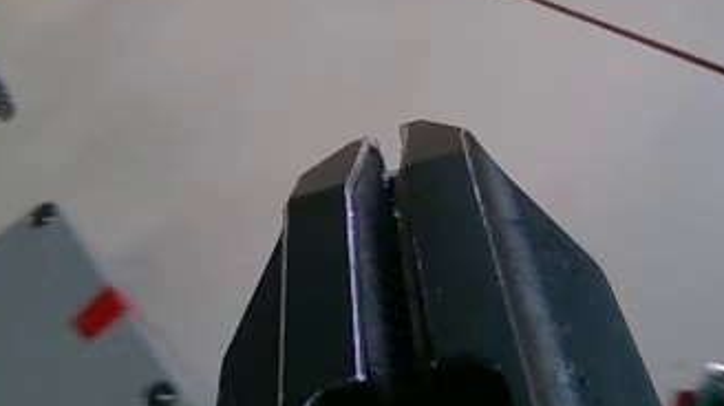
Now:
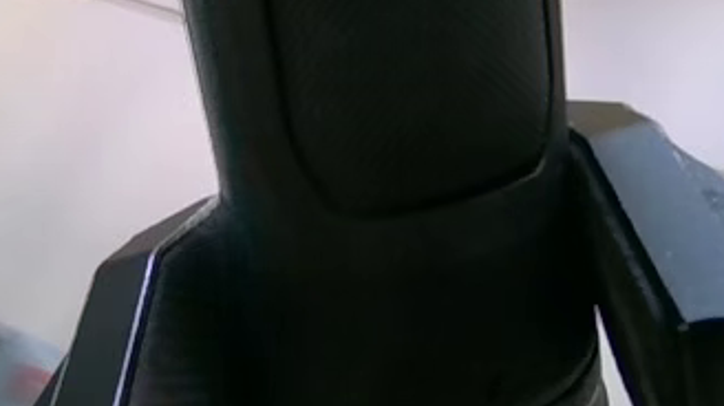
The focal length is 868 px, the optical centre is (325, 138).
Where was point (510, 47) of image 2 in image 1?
moved
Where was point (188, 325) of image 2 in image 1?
on the gripper
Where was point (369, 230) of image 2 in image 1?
moved
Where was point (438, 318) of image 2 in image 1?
moved
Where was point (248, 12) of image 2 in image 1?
moved
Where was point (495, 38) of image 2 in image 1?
moved
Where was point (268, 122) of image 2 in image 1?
moved
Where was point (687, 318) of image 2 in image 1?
on the gripper
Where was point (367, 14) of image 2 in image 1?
moved
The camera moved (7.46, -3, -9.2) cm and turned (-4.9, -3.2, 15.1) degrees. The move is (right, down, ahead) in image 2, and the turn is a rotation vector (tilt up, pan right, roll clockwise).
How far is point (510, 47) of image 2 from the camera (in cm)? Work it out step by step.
Match in image 1: it moved, so can't triangulate
Estimated depth ~ 6.9 cm
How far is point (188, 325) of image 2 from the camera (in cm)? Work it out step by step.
Match in image 1: it moves with the camera, so can't triangulate
Estimated depth ~ 7.5 cm
